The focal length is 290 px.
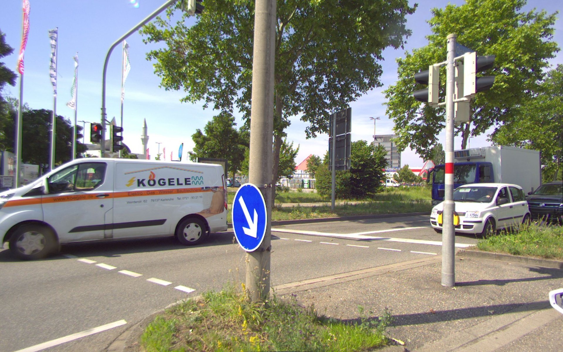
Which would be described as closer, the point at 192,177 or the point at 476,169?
the point at 192,177

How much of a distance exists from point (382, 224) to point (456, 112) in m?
6.19

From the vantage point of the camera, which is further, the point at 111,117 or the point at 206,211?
the point at 111,117

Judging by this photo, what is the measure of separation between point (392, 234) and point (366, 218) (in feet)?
13.1

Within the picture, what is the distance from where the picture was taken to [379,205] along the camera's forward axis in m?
15.6

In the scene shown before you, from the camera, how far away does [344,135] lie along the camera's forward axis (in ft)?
46.7

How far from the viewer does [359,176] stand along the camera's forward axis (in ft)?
82.6

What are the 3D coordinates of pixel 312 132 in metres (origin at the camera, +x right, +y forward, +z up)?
(1.67, 16.60, 2.51)

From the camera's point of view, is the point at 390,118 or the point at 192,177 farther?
the point at 390,118

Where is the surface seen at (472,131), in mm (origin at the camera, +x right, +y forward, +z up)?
(12877, 19725, 3073)

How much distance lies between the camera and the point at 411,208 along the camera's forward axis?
14.9 meters

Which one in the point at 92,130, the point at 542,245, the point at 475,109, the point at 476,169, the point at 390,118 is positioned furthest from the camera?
the point at 390,118

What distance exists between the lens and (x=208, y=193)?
705cm

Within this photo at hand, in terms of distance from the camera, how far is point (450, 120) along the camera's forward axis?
4156 millimetres

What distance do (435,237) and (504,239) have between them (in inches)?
67.7

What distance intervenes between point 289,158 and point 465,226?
555 inches

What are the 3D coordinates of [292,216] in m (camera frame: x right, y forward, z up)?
(0.33, 11.16, -1.41)

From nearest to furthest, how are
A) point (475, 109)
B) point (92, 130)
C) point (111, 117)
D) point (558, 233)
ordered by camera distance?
point (558, 233) < point (92, 130) < point (111, 117) < point (475, 109)

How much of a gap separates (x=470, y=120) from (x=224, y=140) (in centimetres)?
2060

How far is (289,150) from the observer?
830 inches

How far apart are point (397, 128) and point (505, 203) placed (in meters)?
13.5

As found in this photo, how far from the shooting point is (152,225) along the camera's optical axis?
642cm

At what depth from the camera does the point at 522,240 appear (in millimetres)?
5823
